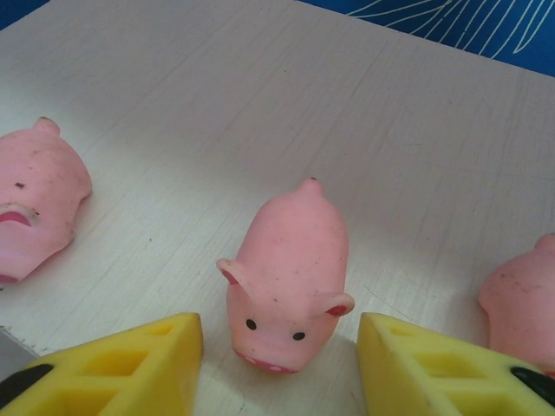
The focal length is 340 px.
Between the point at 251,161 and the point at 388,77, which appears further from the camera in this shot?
the point at 388,77

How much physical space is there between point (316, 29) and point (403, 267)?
0.426 ft

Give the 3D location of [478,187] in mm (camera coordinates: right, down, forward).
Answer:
(74, -7, 124)

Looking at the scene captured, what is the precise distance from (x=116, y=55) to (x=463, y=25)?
31.5 cm

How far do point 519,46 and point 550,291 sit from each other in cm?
32.7

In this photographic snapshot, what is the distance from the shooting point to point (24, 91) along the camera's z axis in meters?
0.15

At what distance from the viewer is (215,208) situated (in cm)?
11.9

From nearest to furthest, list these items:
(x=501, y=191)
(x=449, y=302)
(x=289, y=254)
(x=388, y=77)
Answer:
1. (x=289, y=254)
2. (x=449, y=302)
3. (x=501, y=191)
4. (x=388, y=77)

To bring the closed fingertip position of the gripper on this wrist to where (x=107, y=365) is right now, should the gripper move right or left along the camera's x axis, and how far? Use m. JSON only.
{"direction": "left", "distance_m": 0.037}

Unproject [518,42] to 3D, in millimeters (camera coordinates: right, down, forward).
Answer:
(222, -151, 309)

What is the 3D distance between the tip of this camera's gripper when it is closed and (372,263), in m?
0.04

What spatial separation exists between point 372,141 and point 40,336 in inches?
5.09

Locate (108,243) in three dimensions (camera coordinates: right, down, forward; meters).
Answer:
(-0.055, 0.012, 0.112)

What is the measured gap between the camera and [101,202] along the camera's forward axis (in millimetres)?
120

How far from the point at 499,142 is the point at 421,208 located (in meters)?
0.05

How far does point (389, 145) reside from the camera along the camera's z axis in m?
0.13

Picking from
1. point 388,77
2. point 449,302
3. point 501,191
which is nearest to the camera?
point 449,302

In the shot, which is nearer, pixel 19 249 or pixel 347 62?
pixel 19 249

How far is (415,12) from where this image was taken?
331 millimetres

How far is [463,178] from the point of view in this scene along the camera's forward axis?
0.413 ft

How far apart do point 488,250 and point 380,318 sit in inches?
2.09

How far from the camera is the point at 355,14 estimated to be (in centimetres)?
36.2

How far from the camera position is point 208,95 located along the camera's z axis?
148 mm

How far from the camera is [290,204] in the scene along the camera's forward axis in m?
0.09

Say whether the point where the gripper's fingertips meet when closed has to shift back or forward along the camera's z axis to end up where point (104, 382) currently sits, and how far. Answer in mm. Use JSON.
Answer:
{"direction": "back", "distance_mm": 35}

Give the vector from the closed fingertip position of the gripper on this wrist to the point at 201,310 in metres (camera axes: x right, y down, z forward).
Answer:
(-0.023, -0.003, 0.008)

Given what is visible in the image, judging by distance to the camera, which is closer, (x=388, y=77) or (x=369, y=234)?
(x=369, y=234)
